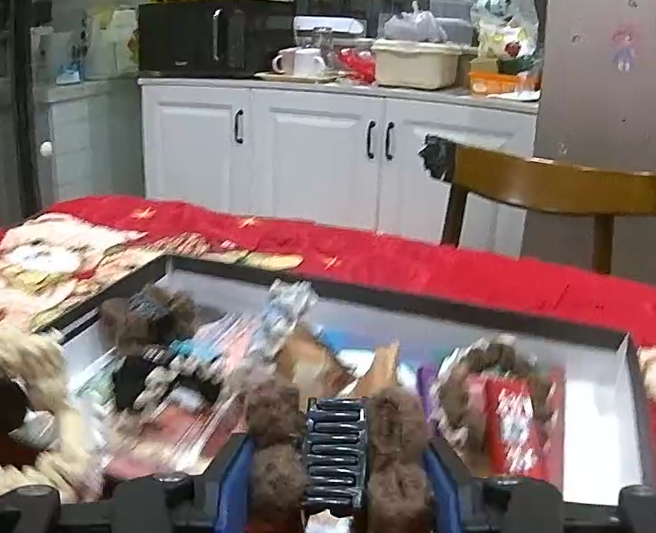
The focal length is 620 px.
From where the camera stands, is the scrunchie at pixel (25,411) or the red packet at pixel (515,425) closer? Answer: the scrunchie
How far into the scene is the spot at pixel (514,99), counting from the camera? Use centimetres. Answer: approx. 167.5 centimetres
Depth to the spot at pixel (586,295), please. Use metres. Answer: approx. 0.488 metres
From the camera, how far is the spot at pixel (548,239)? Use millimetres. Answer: approx. 1370 millimetres
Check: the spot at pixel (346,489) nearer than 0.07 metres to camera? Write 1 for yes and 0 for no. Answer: 0
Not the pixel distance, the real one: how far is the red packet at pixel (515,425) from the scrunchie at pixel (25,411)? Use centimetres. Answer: approx. 20.7 centimetres
